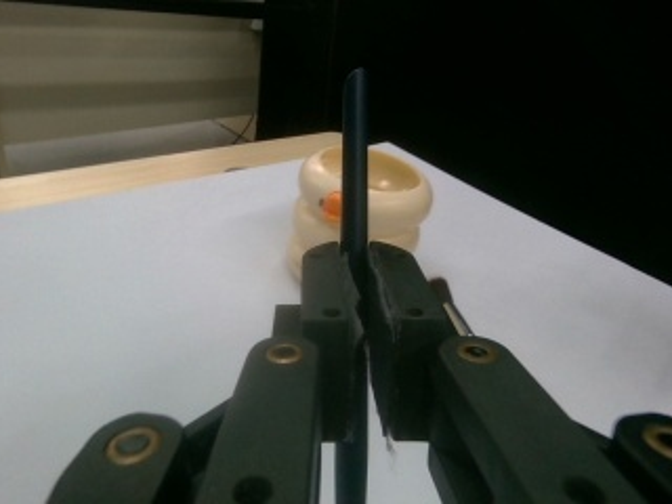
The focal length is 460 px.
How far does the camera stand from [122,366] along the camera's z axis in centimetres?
26.7

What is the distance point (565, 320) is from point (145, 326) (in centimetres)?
34.5

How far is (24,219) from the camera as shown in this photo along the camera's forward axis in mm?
361

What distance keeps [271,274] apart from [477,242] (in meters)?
0.237

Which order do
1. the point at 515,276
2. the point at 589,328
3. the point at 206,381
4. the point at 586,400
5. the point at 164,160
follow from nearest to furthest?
the point at 206,381 → the point at 586,400 → the point at 589,328 → the point at 515,276 → the point at 164,160

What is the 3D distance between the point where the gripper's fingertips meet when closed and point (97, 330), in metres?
0.236

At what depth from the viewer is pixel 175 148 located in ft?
5.745

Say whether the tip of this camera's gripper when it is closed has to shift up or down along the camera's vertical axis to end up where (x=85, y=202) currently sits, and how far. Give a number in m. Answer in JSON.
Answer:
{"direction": "up", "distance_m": 0.052}

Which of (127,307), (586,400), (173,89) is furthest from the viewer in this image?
(173,89)

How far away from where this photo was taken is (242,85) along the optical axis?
183.0 cm

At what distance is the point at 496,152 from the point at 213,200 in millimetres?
861

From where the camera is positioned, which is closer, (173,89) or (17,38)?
(17,38)

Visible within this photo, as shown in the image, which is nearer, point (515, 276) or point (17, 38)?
point (515, 276)

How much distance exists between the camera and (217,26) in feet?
5.301

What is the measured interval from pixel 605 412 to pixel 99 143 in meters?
1.641

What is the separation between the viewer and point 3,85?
1.229 m

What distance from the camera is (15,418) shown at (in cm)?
22.6

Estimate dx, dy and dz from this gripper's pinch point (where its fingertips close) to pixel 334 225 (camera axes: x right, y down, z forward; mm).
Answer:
(-4, -26, 205)

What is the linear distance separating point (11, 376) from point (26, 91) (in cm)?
137.7

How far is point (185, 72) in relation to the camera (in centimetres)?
161.9

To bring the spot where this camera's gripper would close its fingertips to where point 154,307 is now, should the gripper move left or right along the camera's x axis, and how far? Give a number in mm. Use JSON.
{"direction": "left", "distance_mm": 131}

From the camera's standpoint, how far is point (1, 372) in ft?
0.804

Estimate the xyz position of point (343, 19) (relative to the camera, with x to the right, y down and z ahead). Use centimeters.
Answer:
(2.2, -73.8, 144.7)

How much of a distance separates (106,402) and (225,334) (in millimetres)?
85

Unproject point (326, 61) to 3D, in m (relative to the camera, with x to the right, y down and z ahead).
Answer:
(-0.033, -0.644, 1.542)

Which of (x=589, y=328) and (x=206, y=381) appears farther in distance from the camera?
(x=589, y=328)

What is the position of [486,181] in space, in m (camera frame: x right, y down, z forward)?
(0.377, -0.177, 1.169)
